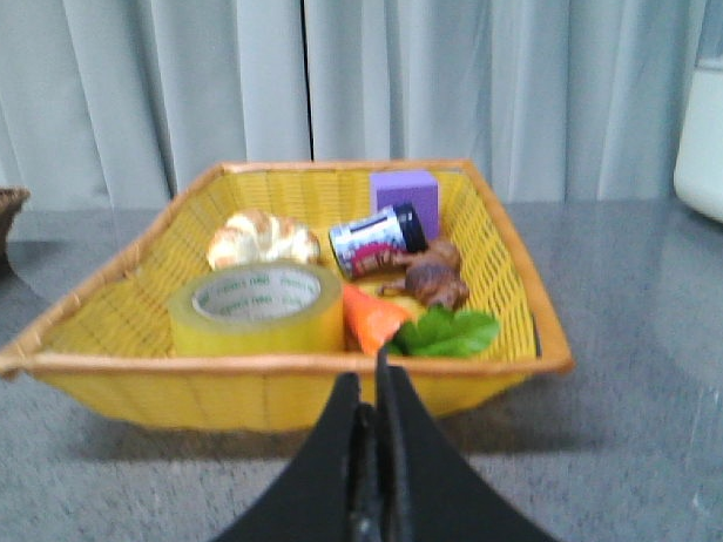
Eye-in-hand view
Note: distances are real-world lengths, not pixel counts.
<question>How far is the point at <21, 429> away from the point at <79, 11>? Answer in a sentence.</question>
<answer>It comes to 55 cm.</answer>
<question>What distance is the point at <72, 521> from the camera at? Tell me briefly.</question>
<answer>Roughly 28 cm.</answer>
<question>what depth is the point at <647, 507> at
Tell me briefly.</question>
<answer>27 cm from the camera.</answer>
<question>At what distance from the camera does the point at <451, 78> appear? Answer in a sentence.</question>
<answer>It's 72 cm away.</answer>
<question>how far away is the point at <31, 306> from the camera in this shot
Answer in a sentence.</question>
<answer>Its depth is about 51 cm.</answer>
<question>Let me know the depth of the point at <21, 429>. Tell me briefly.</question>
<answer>Depth: 35 cm.</answer>
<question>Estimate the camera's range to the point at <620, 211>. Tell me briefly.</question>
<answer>71 cm or so.</answer>
